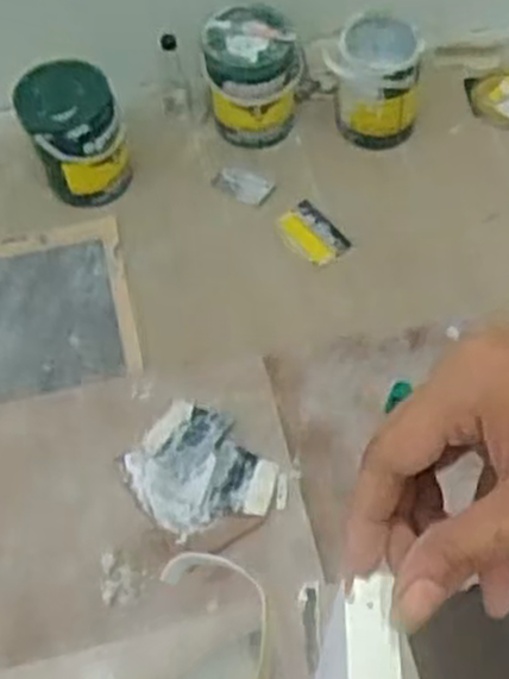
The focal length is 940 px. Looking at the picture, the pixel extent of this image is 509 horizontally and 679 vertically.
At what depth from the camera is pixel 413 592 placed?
31.5 cm

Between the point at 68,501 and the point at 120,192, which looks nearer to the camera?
the point at 68,501

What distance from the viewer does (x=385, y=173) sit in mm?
2057

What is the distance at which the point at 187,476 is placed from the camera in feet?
5.063

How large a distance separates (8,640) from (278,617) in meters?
0.903

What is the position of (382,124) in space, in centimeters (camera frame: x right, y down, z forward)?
(26.8, -43.7, 198.2)

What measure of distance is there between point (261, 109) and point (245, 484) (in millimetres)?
784

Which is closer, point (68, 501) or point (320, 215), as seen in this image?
point (68, 501)

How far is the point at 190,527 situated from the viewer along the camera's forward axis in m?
1.511

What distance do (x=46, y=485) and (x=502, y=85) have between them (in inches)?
52.26

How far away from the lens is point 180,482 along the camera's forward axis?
1537 mm

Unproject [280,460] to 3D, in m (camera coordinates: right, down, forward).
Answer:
(0.047, 0.217, 1.666)

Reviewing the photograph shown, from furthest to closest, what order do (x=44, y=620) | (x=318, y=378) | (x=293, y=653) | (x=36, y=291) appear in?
(x=36, y=291) > (x=318, y=378) > (x=44, y=620) > (x=293, y=653)

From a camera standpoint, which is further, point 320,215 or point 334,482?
point 320,215

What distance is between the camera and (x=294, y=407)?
1681mm

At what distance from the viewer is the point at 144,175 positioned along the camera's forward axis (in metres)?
1.959

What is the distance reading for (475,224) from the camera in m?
2.042

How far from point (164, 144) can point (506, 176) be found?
0.735m

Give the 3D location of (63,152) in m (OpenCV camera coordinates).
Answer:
(-0.340, -0.332, 1.833)

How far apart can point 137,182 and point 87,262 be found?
19.3 cm

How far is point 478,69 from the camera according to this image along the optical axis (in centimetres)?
218.1

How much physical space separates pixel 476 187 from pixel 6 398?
1.076 m

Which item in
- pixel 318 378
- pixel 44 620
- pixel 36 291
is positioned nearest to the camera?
pixel 44 620
